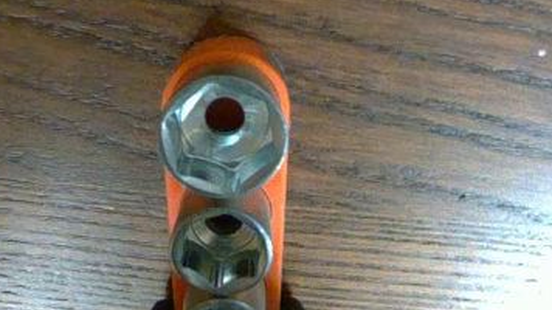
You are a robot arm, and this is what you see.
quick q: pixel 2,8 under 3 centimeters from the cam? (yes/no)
No

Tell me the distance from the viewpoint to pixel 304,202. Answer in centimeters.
8.8 centimeters

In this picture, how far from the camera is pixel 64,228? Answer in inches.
3.5 inches

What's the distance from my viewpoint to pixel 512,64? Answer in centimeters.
8.0 centimeters

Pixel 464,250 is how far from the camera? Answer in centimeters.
9.3 centimeters

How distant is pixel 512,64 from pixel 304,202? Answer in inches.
1.5 inches

